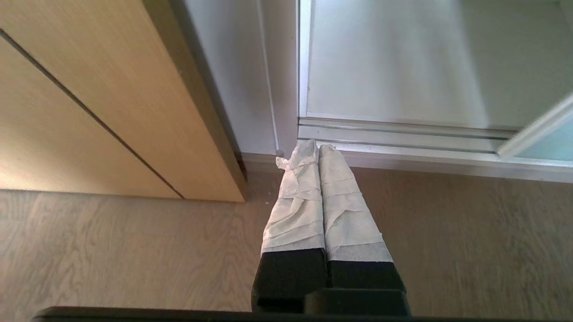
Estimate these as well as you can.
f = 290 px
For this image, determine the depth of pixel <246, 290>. That's 0.619 m.
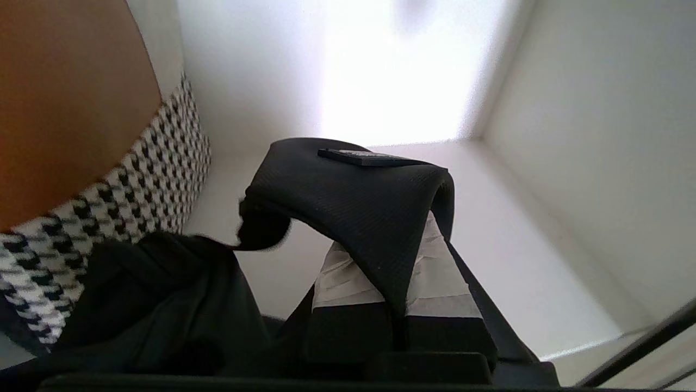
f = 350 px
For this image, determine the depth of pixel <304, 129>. That's 0.604 m.
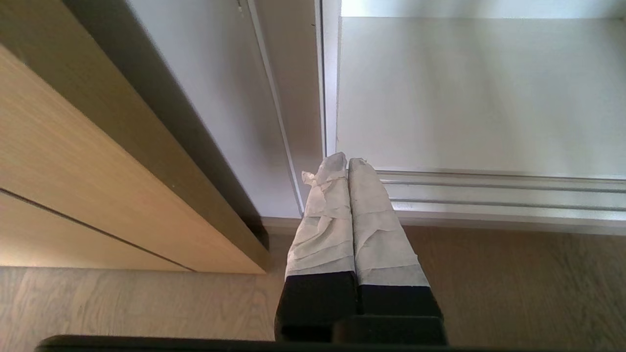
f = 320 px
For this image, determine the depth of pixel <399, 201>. That's 0.662 m.
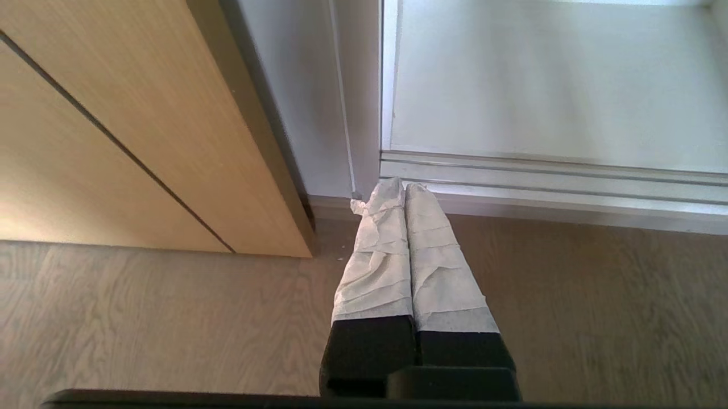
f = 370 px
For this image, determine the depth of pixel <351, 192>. That's 0.688 m.
